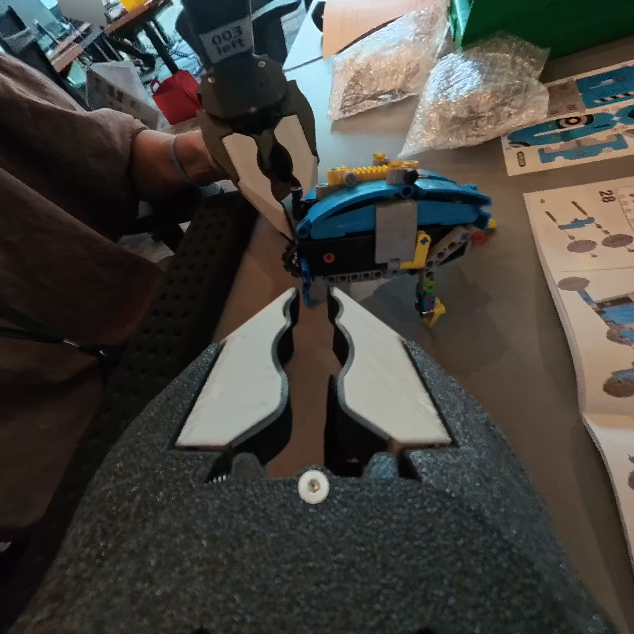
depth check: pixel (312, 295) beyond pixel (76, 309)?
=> no
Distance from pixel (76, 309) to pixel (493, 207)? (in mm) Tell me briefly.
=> roughly 462 millimeters
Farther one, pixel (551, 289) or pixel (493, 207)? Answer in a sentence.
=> Pixel (493, 207), it's more distant.
